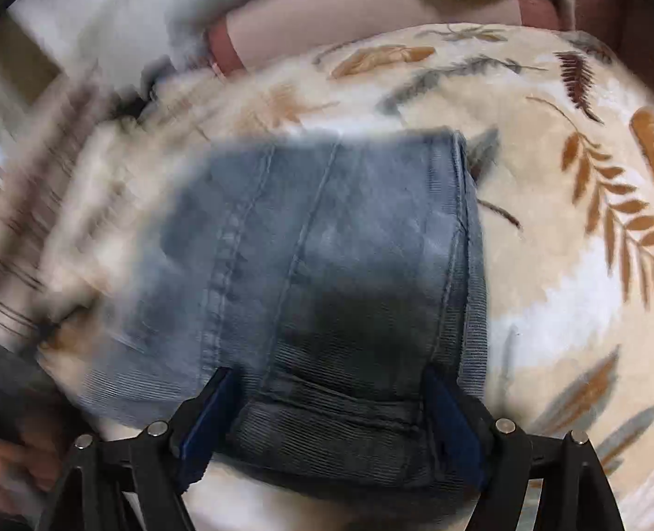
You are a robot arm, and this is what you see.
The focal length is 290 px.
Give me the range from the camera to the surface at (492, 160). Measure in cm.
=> 17.1 cm
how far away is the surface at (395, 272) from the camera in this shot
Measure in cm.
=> 13.9 cm
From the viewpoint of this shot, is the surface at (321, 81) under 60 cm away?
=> yes
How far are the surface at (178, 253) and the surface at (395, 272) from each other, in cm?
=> 14.5 cm
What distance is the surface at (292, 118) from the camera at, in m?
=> 0.322 m
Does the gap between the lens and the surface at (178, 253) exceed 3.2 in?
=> yes
